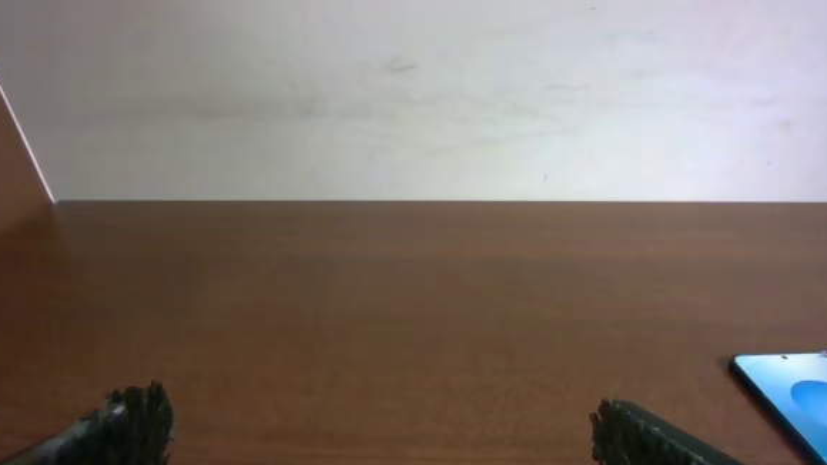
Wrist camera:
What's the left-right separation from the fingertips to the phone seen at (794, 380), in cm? Close to 28.1 cm right.
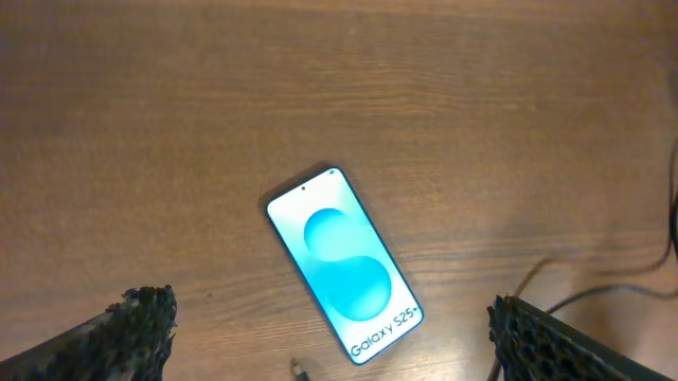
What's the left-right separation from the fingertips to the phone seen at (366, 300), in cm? Close to 2.3 cm right.
